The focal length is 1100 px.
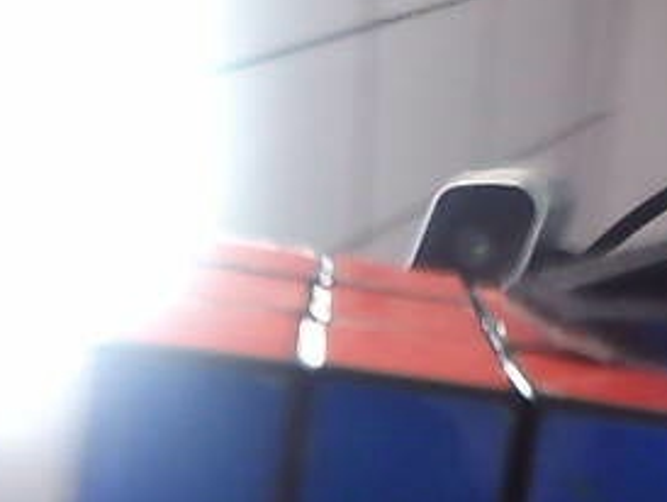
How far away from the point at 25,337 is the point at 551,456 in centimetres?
207.9

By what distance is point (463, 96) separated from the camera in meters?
2.97

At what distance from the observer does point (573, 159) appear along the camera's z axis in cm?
351.2

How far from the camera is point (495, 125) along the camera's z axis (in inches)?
123.43

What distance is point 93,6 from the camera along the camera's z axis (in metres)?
1.94

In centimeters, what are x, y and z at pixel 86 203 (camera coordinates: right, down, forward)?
(-46.0, -9.0, 207.8)

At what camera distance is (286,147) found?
2500 mm

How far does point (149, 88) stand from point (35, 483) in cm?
79.9

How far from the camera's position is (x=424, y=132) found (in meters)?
2.89

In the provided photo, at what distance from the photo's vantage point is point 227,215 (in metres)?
2.43

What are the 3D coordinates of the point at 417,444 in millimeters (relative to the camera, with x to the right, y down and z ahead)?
(7, 17, 99)

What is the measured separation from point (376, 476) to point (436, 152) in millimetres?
2884

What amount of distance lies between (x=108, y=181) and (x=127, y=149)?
7.0cm

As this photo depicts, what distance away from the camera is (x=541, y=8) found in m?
3.12

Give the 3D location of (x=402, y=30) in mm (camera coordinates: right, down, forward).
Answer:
(170, -539, 2670)

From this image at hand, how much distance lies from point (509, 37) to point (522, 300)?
118.33 inches

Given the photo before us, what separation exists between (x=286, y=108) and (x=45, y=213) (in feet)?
2.15

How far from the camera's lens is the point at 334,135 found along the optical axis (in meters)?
2.61
